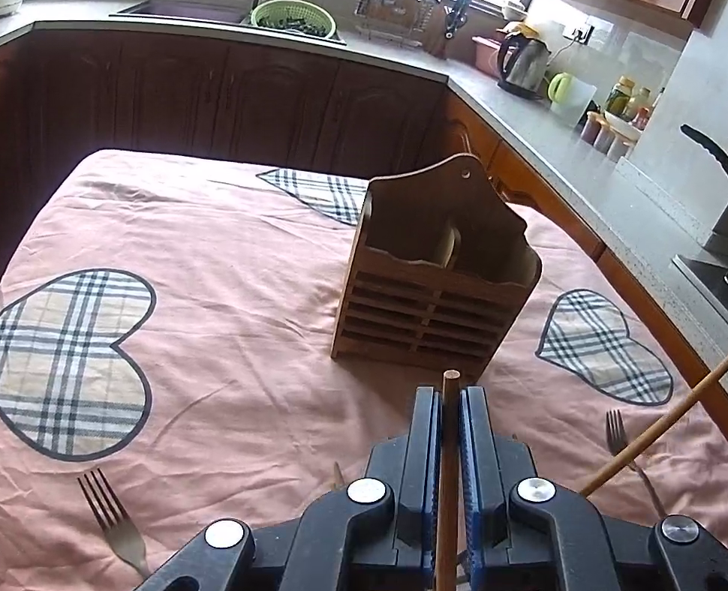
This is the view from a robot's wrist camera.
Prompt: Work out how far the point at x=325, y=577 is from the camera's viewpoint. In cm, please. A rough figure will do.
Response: It's 7 centimetres away.

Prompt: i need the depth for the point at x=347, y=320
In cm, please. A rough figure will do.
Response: About 41 centimetres from the camera.

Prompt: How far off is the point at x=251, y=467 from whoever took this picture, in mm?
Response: It's 333 millimetres away.

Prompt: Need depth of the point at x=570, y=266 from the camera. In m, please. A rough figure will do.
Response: Around 0.67 metres.

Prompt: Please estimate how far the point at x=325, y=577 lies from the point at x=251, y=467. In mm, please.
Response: Looks like 291 millimetres.

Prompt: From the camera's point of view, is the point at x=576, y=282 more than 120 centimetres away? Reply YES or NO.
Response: NO

